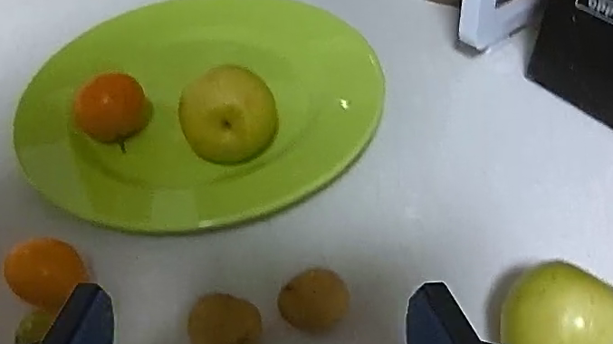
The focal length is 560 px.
Operator: Of the right or left border of the picture, which does the green apple at x=562, y=320 sit away from?
Robot: Left
Operator: If the green apple at x=562, y=320 were nudged away from the picture's centre line, which way would it travel, right or left?
Robot: Right
